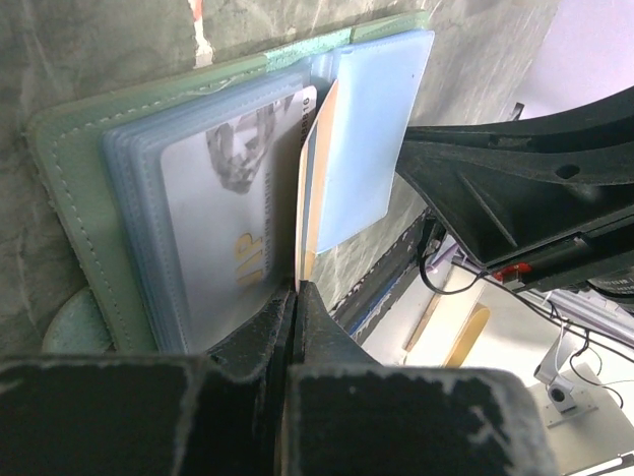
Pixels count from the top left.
does the spot at pixel (625, 348) sit further than 410 mm away from the lens
Yes or no? Answer: Yes
Please report the distance between the lens and the spot at pixel (195, 32). No need to be exact. Answer: Roughly 87 mm
Which one is closer up, the spot at pixel (611, 332) or the spot at pixel (54, 278)? Answer: The spot at pixel (54, 278)
The spot at pixel (274, 63) is it farther from camera than the spot at pixel (379, 280)? Yes or no? Answer: No
What is the true 3D distance from the spot at pixel (611, 332) to the spot at pixel (54, 278)? No need to be exact. Answer: Roughly 890 mm
Depth estimate for the spot at pixel (18, 400), please. No need to be exact. Answer: Roughly 34 mm
Q: distance between the spot at pixel (625, 348) and the spot at pixel (379, 280)? No need to be exact. Answer: Roughly 691 mm
For the log: distance between the spot at pixel (18, 400) and the spot at pixel (195, 32)? No need to be exact. Answer: Roughly 79 mm
